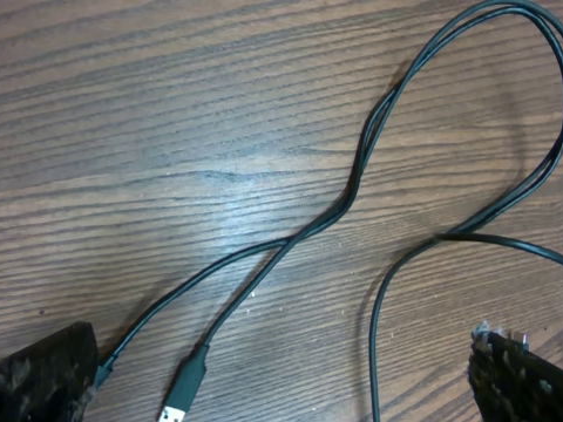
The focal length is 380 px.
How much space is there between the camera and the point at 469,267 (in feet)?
0.890

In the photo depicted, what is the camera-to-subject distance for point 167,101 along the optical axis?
0.231 metres

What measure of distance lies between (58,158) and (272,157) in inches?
4.81

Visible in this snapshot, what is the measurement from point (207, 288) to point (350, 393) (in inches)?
4.40

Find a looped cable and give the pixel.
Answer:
(358,176)

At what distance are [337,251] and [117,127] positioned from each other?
6.02 inches

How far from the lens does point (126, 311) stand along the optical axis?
0.211 metres

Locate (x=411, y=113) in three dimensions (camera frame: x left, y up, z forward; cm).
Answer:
(-9.4, 7.1, 27.5)

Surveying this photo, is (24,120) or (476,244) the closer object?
(24,120)

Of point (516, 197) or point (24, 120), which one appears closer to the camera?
point (24, 120)

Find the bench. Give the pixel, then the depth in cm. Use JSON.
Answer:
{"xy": [89, 117], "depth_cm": 21.9}

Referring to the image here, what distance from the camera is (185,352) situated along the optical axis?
217mm

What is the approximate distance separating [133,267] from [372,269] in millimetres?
148

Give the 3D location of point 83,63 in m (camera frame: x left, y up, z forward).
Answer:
(0.114, 0.085, 0.222)

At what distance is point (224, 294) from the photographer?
0.226 metres

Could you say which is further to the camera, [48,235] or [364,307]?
[364,307]

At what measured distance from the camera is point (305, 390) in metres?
0.231

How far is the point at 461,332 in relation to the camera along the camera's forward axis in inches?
10.37

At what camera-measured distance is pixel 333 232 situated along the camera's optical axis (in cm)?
24.8
